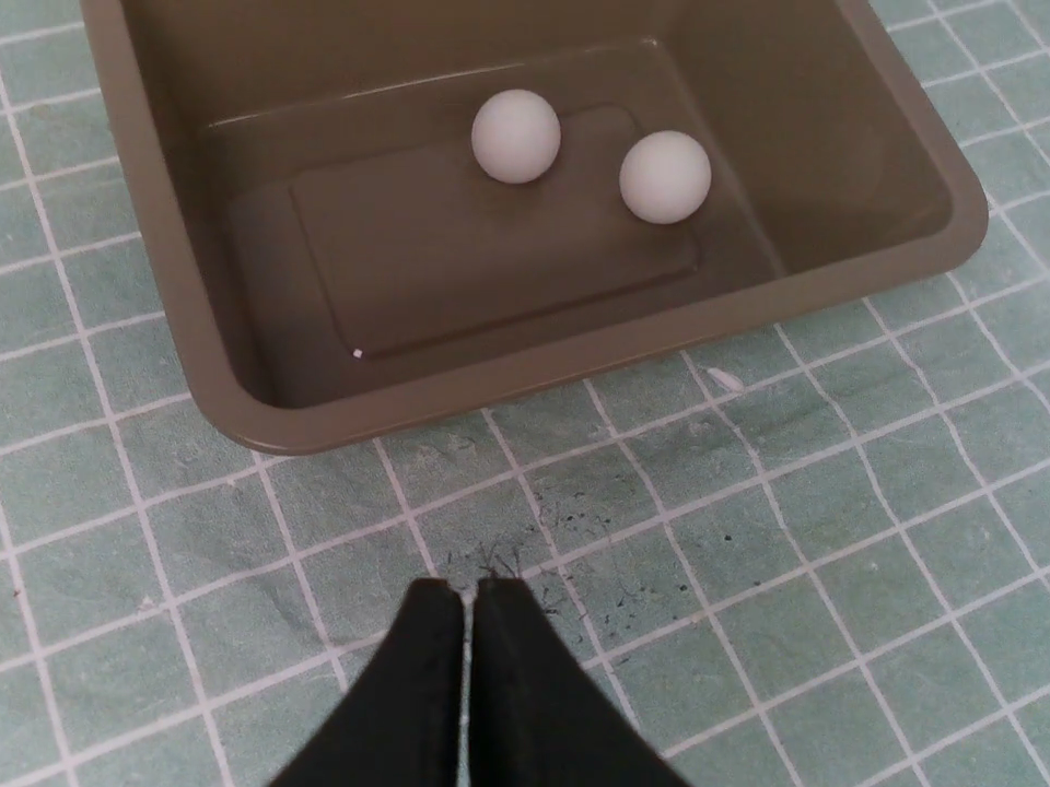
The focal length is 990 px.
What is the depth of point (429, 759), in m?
0.078
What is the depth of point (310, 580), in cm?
37.1
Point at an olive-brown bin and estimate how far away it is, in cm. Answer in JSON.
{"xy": [160, 274], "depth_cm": 31.7}
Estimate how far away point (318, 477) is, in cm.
38.8
